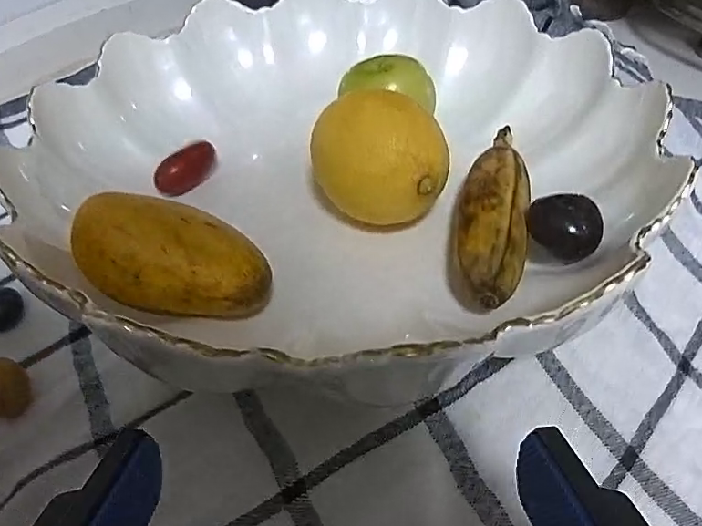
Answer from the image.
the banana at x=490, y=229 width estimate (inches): 1.0
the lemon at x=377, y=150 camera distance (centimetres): 21.1
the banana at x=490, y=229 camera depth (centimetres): 19.6
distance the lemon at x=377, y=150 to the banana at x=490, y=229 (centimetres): 5.2
